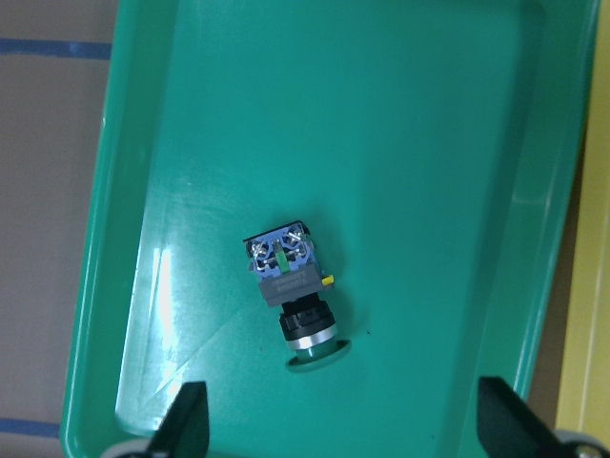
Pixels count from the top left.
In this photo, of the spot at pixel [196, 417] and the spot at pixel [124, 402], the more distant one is the spot at pixel [124, 402].
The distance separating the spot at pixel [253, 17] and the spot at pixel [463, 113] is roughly 0.132 m.
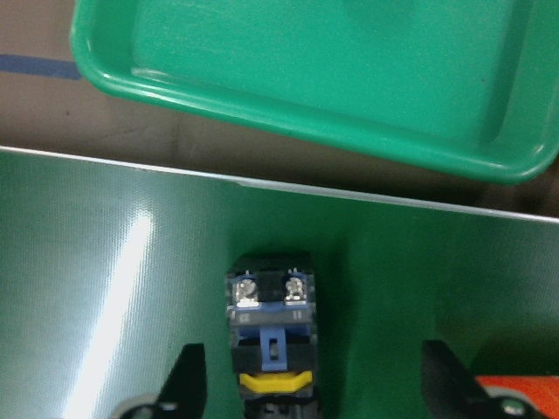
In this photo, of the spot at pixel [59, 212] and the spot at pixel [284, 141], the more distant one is the spot at pixel [284, 141].
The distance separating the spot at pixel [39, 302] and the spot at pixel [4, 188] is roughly 0.048 m.
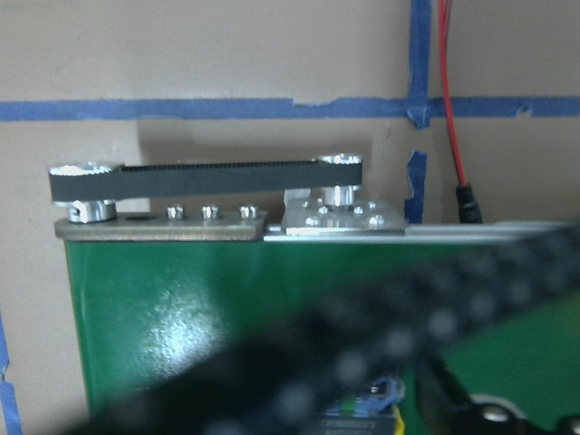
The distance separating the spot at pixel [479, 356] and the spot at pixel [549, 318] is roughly 0.029 m.
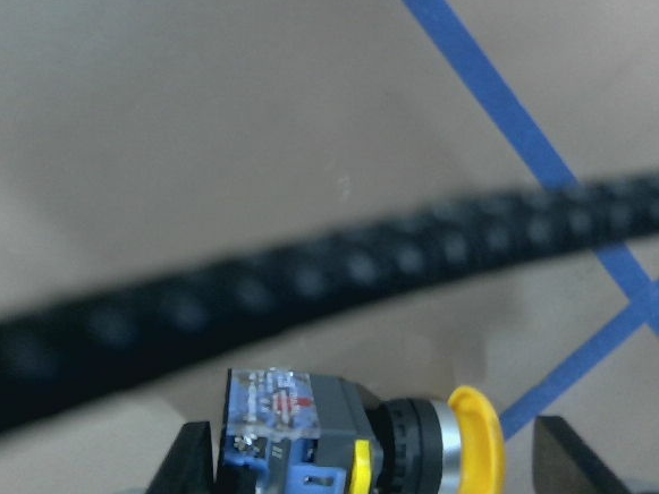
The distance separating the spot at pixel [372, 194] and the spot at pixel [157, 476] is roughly 0.095 m.
